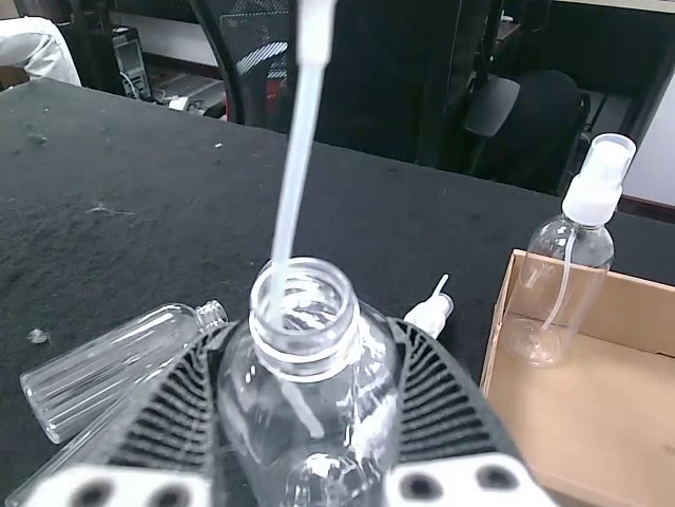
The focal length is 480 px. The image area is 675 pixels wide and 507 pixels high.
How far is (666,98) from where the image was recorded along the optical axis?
1.398 meters

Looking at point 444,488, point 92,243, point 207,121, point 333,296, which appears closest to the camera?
point 444,488

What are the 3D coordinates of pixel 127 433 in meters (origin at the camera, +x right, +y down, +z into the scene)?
(-0.037, 0.033, 0.086)

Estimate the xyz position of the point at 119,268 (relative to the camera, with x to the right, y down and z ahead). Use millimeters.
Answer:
(-151, 15, 342)

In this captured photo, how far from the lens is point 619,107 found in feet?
4.658

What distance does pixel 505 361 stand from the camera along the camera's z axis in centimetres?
28.6

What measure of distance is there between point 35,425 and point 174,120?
0.333 metres

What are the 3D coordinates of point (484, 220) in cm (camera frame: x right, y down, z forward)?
(12.1, -2.2, 37.9)

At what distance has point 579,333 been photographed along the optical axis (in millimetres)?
302

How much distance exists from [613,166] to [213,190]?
0.977 feet

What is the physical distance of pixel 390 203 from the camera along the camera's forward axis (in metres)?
0.395

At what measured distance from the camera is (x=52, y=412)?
0.260 meters

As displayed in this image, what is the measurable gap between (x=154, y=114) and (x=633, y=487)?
20.02 inches

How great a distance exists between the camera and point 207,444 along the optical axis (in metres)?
0.092

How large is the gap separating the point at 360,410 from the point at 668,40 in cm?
159.4

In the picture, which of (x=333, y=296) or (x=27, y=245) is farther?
(x=27, y=245)

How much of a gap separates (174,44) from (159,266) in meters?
2.020

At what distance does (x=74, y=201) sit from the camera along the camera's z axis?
40.3 centimetres

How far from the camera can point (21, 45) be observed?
1.269 m

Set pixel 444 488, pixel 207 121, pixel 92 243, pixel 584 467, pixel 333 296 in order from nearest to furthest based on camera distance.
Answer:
pixel 444 488 → pixel 333 296 → pixel 584 467 → pixel 92 243 → pixel 207 121

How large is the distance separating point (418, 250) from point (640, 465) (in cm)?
18.1

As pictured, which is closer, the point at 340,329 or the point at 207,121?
the point at 340,329

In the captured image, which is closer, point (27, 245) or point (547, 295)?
point (547, 295)
